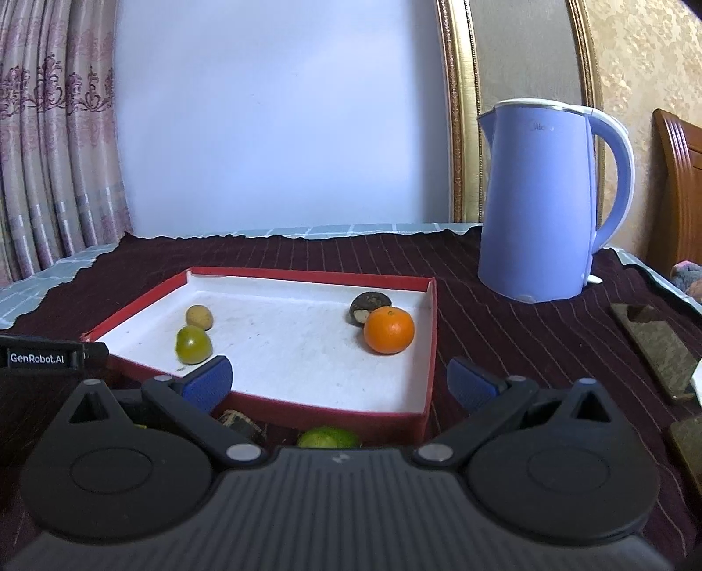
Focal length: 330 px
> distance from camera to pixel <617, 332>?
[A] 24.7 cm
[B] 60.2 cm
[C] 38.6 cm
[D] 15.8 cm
A
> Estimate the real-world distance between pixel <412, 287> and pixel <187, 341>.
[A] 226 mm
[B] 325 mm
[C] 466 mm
A
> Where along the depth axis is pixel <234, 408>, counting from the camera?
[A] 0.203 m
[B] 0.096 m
A
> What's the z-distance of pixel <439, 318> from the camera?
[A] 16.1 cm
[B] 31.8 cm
B
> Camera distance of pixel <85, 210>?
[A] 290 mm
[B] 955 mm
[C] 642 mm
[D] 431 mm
B
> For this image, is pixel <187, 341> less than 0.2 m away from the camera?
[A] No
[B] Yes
A
